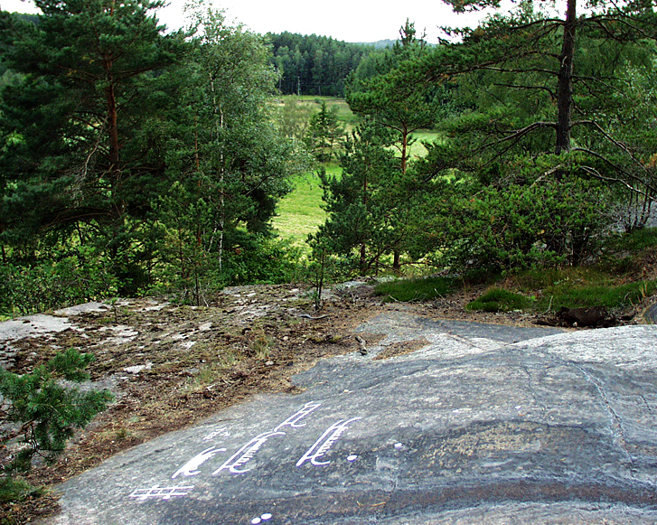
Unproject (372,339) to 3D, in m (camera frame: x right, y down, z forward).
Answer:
(0.64, 1.12, 7.47)

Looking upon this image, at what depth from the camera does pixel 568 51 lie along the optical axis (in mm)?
11029

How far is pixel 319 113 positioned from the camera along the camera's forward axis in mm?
61699

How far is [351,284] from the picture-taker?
43.4 feet

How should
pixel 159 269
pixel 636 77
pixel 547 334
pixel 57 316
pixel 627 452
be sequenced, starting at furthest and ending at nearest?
pixel 636 77 > pixel 159 269 > pixel 57 316 > pixel 547 334 > pixel 627 452

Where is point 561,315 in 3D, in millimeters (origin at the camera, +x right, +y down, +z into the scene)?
(3387, 775, 7495)

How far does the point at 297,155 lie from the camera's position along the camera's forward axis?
2575 centimetres

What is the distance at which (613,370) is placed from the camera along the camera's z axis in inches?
169

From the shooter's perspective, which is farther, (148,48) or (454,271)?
(148,48)

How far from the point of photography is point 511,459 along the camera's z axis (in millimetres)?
3170

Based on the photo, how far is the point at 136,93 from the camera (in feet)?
57.4

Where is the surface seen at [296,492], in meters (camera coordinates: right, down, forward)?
(-0.20, 1.44, 3.23)

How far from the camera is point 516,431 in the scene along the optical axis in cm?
349

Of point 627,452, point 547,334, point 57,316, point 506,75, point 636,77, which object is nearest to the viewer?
point 627,452

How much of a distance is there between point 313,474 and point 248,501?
0.45 metres

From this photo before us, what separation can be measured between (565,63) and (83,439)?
11.3 metres

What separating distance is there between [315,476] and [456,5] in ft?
34.1

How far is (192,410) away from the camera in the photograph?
5542 millimetres

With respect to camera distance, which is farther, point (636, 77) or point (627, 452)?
point (636, 77)

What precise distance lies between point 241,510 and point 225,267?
758 inches

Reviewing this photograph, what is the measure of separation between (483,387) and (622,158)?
8.81 m

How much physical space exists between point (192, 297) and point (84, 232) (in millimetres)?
9276

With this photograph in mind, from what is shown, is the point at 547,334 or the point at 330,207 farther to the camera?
the point at 330,207
